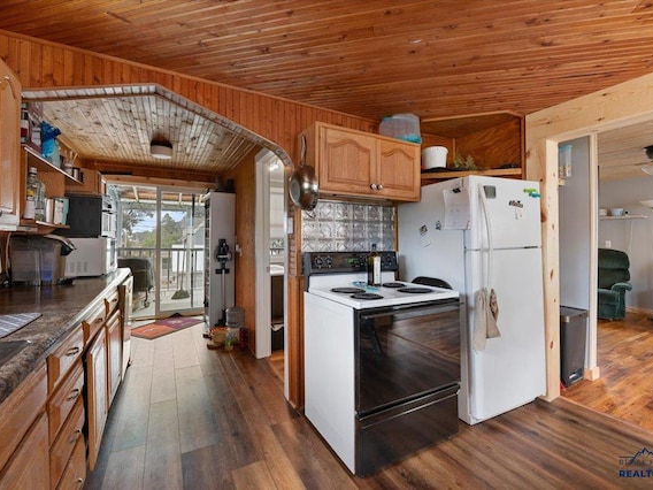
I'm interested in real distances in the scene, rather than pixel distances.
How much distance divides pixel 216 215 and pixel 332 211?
243 cm

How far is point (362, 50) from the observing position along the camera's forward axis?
173 centimetres

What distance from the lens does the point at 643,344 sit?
3.52 meters

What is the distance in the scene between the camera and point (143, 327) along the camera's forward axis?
4.48 metres

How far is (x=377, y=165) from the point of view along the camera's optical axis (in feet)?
7.30

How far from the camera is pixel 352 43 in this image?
1668mm

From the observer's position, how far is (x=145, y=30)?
1549mm

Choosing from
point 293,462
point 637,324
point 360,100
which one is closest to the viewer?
point 293,462

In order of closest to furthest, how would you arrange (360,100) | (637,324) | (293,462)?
(293,462)
(360,100)
(637,324)

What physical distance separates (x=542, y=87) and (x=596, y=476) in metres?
2.38

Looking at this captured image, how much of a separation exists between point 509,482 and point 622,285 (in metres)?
4.31

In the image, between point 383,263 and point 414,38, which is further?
point 383,263

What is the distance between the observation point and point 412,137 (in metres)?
2.44

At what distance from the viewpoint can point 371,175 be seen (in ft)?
7.21

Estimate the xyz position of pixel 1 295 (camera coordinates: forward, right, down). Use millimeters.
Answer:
(1796, -1863, 286)

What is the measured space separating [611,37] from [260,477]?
2961mm

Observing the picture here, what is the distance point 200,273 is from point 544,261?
4.92m

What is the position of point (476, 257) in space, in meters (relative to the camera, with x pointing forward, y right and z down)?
(2.07, 1.01, 0.08)

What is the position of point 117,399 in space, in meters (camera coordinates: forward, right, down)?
(2.44, -1.63, 1.21)

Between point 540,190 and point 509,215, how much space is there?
511mm

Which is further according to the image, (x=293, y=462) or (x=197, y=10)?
(x=293, y=462)

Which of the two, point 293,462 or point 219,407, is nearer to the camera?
point 293,462

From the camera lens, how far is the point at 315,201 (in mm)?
2055
